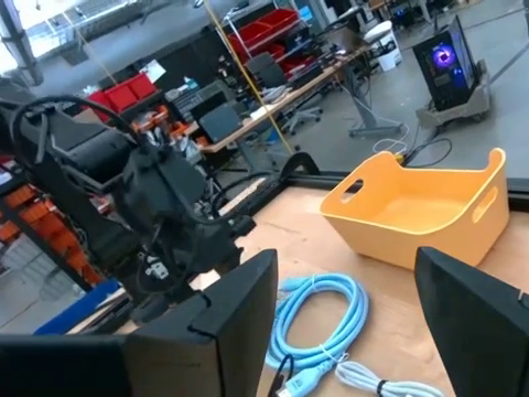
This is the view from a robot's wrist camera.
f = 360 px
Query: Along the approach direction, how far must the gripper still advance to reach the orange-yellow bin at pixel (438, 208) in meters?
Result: Approx. 0.334 metres.
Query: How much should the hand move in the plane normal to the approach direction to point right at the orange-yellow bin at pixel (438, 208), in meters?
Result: Right by 0.153 metres, down by 0.118 metres.
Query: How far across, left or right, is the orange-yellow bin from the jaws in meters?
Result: Right by 0.153 metres.
